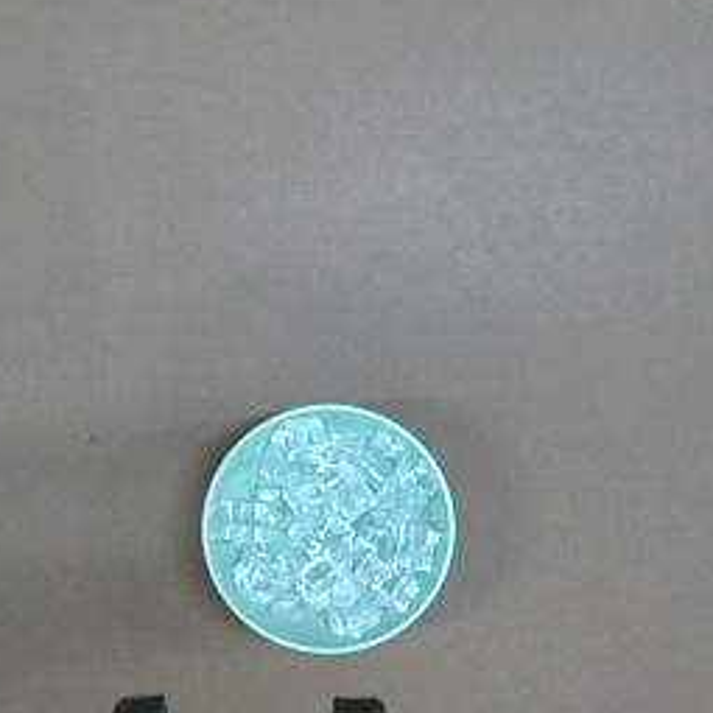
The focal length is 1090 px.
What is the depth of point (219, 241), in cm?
61.2
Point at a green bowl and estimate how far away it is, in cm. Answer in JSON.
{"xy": [236, 476], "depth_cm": 58.0}
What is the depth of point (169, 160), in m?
0.609
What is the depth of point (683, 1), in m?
0.604
